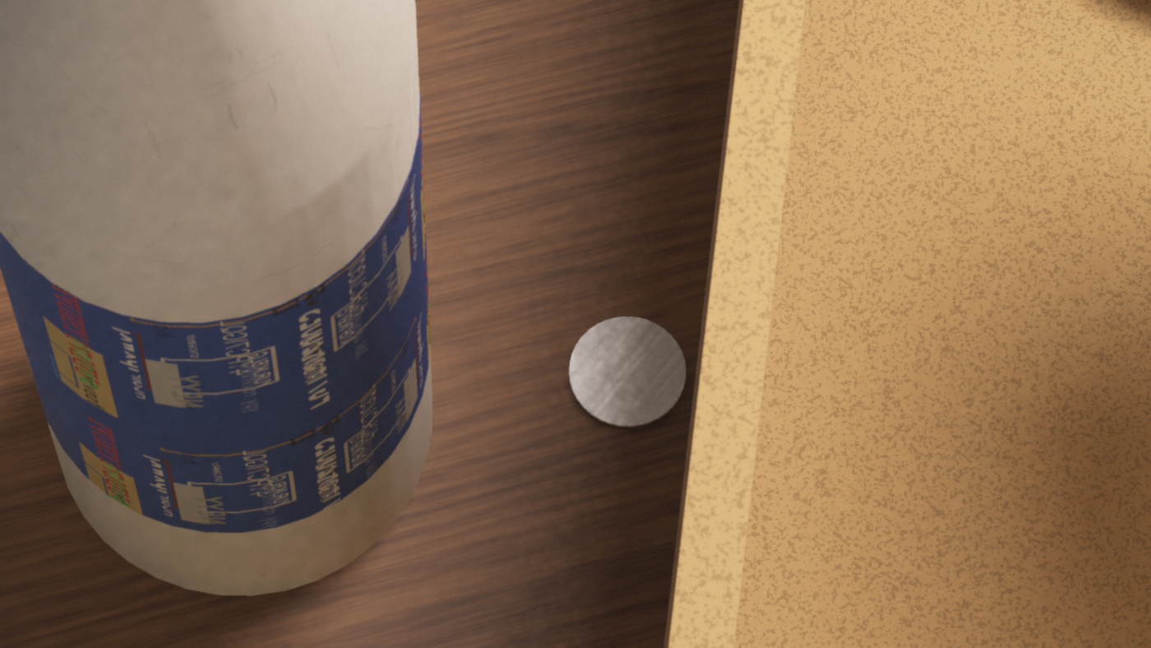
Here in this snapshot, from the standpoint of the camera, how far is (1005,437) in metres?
0.825

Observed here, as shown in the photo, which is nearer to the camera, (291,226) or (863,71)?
(291,226)

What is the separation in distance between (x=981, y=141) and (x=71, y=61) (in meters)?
0.280

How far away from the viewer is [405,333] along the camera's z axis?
29.10 inches

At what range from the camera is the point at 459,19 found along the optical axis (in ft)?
2.819

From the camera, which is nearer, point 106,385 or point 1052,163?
point 106,385

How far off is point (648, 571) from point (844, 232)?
0.083 meters

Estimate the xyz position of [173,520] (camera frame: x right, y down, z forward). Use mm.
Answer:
(-76, 37, 773)

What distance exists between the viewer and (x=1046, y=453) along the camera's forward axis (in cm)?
82.4

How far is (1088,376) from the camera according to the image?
83.0cm

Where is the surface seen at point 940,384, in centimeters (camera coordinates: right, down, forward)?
(7.4, 1.2, 82.9)

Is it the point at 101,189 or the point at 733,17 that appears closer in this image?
the point at 101,189

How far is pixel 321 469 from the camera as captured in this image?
0.757m

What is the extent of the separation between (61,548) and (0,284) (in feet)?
0.191

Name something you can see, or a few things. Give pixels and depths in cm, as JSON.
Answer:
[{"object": "coin", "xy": [627, 372], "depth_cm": 82.9}]

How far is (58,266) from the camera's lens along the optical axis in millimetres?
665

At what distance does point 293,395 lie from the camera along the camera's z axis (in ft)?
2.345

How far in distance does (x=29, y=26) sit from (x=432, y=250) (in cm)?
22.9
